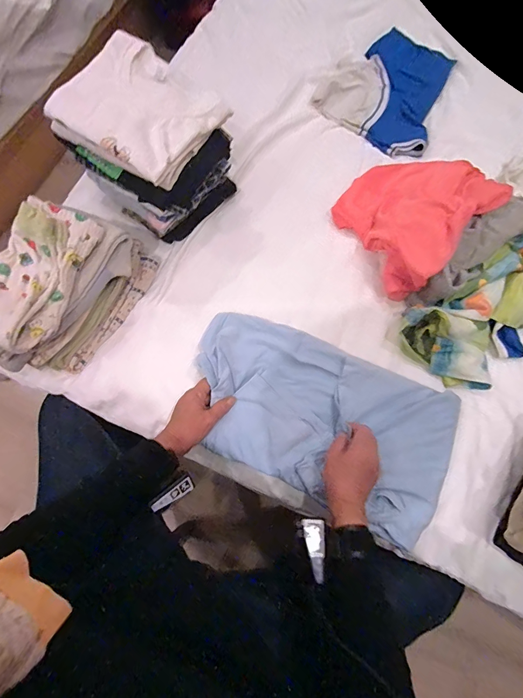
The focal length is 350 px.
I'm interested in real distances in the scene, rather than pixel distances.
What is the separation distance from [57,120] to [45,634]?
0.660 m

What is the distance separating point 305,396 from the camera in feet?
1.895

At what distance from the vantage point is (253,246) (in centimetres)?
69.8

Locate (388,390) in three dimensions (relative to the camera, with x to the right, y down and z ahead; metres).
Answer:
(0.201, 0.065, 0.560)

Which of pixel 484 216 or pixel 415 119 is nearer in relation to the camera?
pixel 484 216

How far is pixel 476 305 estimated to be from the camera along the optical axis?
0.575 meters

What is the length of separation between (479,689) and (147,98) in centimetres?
159.5

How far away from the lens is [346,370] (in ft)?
1.908

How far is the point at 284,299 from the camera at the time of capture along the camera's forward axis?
66.0 cm

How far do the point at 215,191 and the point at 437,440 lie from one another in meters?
0.608

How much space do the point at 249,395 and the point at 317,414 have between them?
11.3 centimetres

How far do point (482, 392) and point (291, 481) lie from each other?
359 millimetres

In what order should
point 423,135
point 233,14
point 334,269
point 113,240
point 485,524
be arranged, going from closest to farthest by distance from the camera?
1. point 485,524
2. point 113,240
3. point 334,269
4. point 423,135
5. point 233,14

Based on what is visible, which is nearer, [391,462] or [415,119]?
[391,462]

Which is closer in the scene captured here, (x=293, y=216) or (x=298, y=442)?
(x=298, y=442)

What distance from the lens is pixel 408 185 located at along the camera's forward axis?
29.38 inches

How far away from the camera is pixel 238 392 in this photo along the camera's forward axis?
575mm

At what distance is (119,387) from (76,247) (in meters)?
0.233

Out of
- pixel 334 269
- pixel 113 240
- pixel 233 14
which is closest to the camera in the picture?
pixel 113 240

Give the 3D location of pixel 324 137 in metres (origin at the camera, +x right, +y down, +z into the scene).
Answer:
(0.142, -0.474, 0.792)

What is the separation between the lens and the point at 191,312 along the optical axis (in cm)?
64.2

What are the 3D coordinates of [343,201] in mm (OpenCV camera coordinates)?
(167, -299, 716)

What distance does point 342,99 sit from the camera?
2.698ft
